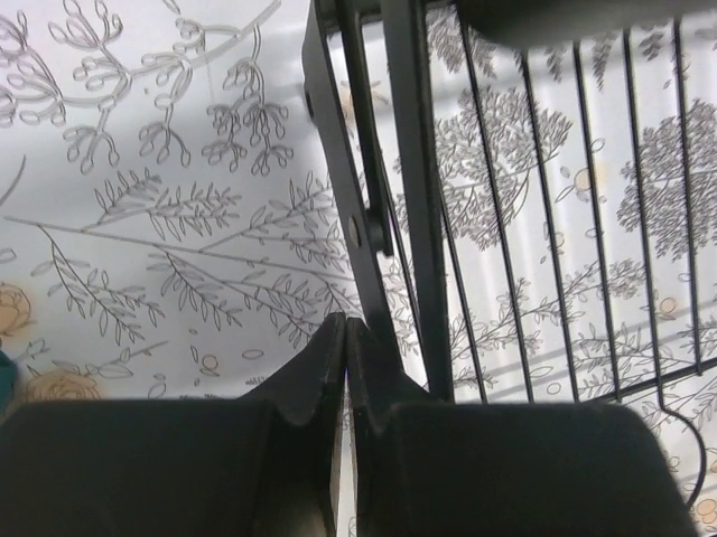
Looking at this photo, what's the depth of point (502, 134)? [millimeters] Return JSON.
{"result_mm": 164}

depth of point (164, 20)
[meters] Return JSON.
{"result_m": 0.140}

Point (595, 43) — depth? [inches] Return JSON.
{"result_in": 6.3}

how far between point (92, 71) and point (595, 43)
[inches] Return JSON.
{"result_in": 7.0}

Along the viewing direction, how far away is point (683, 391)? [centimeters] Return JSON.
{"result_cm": 20.4}

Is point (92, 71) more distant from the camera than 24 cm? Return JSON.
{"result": false}

